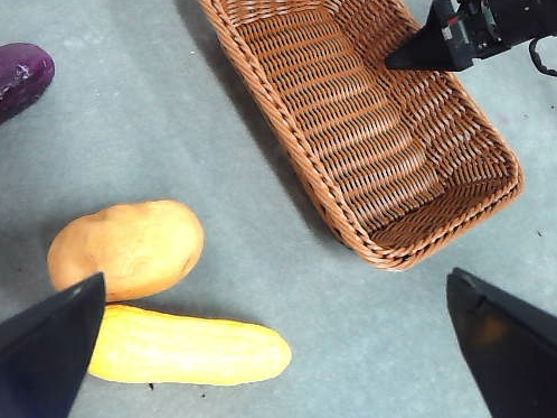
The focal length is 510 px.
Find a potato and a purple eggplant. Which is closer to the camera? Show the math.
Potato: at (147, 244), depth ≈ 30.3 cm
Purple eggplant: at (9, 77), depth ≈ 34.4 cm
Comparison: 30.3 < 34.4
Closer: potato
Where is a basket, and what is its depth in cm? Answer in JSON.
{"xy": [399, 160], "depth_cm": 46.8}
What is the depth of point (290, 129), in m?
0.38
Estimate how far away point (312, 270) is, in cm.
39.9
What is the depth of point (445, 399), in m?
0.39
